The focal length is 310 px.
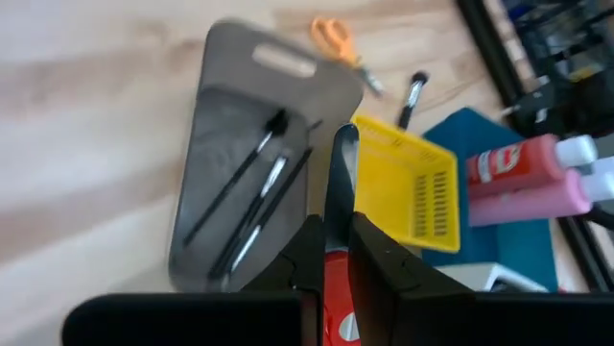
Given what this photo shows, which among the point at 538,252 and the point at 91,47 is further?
the point at 538,252

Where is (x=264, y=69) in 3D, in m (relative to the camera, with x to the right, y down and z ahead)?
(-0.039, -0.093, 0.271)

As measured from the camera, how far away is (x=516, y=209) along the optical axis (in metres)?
0.360

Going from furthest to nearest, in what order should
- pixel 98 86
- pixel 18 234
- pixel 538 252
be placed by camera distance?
pixel 538 252, pixel 98 86, pixel 18 234

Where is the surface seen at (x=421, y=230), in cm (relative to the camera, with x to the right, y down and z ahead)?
(13.3, 6.4, 36.5)

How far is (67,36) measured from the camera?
23.9 centimetres

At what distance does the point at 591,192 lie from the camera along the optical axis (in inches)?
12.26

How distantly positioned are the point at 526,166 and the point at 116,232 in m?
0.384

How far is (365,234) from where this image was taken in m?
0.086

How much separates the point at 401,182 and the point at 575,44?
278.4 cm

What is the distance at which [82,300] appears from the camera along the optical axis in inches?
8.21

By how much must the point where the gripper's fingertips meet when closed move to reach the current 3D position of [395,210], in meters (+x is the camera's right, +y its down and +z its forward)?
(0.093, 0.022, 0.259)

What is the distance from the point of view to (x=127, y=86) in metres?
0.253

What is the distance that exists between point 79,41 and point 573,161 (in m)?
0.452

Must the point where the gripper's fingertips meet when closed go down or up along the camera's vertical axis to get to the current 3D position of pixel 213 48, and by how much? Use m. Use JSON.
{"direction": "up", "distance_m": 0.116}

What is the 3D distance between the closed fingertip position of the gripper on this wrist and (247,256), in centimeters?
17.9

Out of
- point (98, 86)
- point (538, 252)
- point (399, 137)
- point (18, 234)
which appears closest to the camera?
point (18, 234)

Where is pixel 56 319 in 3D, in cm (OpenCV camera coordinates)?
(-16.4, 9.3, 19.9)

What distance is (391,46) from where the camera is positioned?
447 mm

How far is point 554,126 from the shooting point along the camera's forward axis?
532 millimetres

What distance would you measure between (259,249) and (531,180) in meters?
0.289

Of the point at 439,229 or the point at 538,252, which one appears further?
the point at 538,252

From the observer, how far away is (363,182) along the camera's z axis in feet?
1.158

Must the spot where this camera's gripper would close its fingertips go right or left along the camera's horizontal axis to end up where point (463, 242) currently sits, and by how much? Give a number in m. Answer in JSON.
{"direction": "right", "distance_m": 0.157}

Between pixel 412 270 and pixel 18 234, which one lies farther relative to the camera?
pixel 18 234

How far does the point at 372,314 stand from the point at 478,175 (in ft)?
1.141
